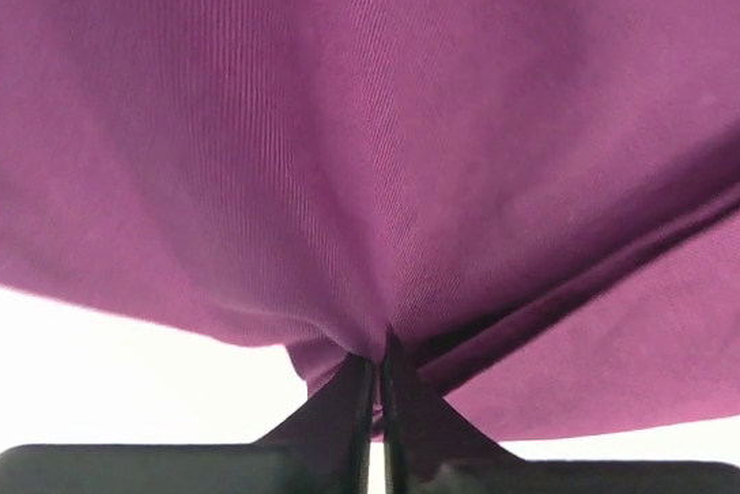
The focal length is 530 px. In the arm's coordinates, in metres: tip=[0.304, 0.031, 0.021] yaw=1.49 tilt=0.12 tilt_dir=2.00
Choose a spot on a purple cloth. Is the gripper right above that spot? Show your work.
Purple cloth: at (523, 157)
Where the gripper would land: (374, 317)
Offset right in the image ≈ 0.033 m
Offset up in the image ≈ 0.056 m
Image right, in the arm's axes = (cos(yaw), sin(yaw)) = (cos(1.49), sin(1.49)) = (0.081, 0.997)
Image up, in the arm's axes = (-sin(yaw), cos(yaw)) = (-0.997, 0.081)
Move = offset right × image right + offset up × image up = 0.033 × (0.081, 0.997) + 0.056 × (-0.997, 0.081) = (-0.053, 0.037) m
New position = tip + move = (0.304, 0.031) + (-0.053, 0.037) = (0.251, 0.068) m
Distance to move = √((-0.053)² + 0.037²) = 0.065 m
Lined up (within 0.02 m)? 0.065 ≥ 0.02, so no
